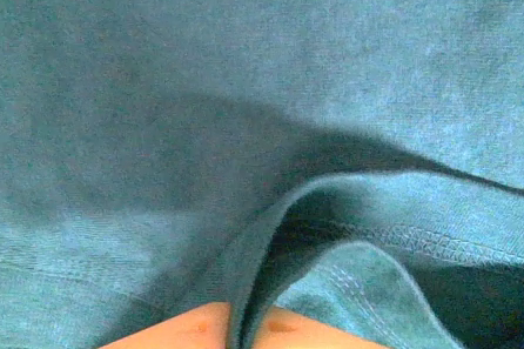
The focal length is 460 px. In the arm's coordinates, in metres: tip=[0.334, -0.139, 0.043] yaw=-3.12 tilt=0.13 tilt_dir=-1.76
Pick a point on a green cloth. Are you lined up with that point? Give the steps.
Green cloth: pixel (148, 95)
Spot straight below the gripper: (234, 263)
Gap right in the picture ≈ -0.020 m
Gap up in the picture ≈ 0.041 m
Picture right, in the arm's axes = (cos(yaw), sin(yaw)) = (cos(-3.12), sin(-3.12)) = (-1.000, -0.022)
Picture up, in the arm's axes = (-sin(yaw), cos(yaw)) = (0.022, -1.000)
Move = gap right * picture right + gap up * picture up = -0.020 * (-1.000, -0.022) + 0.041 * (0.022, -1.000) = (0.021, -0.041) m
Target = tip + move = (0.334, -0.139) + (0.021, -0.041) = (0.355, -0.180) m
Length of the move = sqrt(0.021^2 + (-0.041)^2) = 0.046 m
Lined up (within 0.02 m)? 0.046 >= 0.02, so no
